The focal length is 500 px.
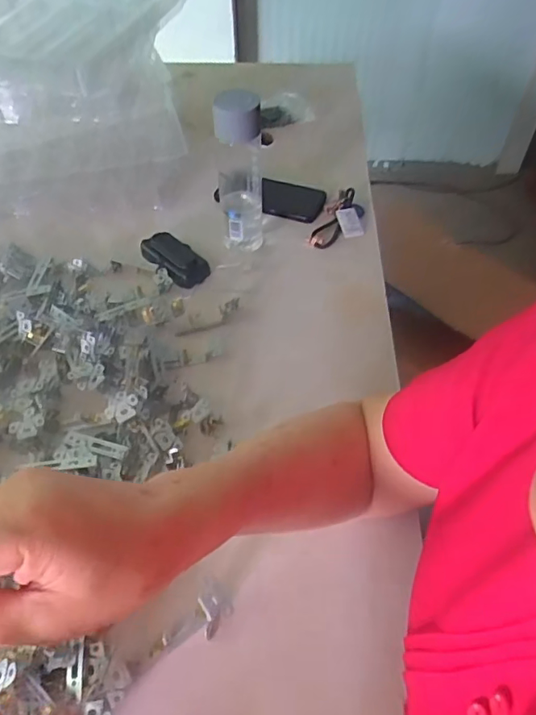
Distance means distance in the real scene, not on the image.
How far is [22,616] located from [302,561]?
275 millimetres

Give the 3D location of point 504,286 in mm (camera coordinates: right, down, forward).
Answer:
(526, -158, 1112)

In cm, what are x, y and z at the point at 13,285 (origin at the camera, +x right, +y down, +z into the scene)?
(-34.1, -9.6, 67.2)

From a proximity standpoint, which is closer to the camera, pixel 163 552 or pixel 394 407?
pixel 163 552

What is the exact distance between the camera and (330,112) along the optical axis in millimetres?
1022

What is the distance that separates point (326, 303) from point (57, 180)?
0.434 metres

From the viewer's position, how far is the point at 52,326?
57.6 cm

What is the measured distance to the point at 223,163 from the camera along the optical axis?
85.3 cm

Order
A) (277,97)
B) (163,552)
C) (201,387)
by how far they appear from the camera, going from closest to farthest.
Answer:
1. (163,552)
2. (201,387)
3. (277,97)

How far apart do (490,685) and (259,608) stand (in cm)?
20.6

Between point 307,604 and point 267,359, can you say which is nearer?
point 307,604

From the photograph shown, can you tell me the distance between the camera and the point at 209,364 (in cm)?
57.7

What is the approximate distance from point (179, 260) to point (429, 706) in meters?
0.561

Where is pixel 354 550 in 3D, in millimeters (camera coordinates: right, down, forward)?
(77, 172, 445)

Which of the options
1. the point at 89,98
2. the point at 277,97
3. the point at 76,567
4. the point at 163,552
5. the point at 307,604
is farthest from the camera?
the point at 277,97

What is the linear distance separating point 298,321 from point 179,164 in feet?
1.094

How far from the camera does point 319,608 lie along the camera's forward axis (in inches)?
16.79

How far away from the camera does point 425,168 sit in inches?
93.02

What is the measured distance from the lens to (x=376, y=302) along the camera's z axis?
2.088 ft

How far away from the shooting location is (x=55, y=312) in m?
0.601

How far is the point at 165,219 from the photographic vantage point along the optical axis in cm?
81.1

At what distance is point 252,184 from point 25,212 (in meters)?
0.350
